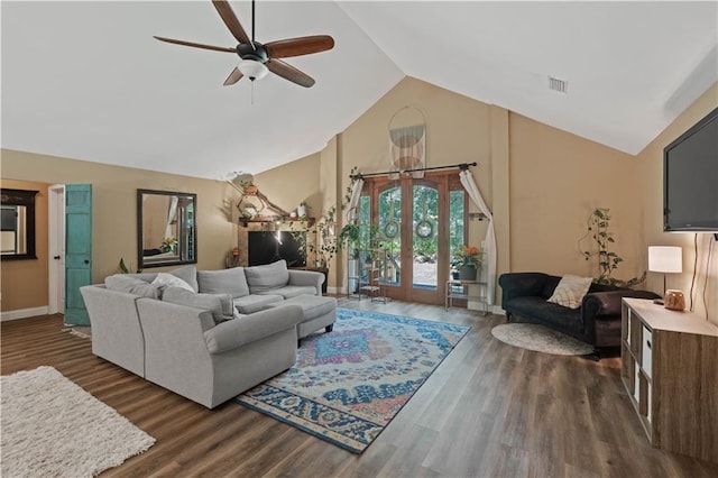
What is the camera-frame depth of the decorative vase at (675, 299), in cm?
254.5
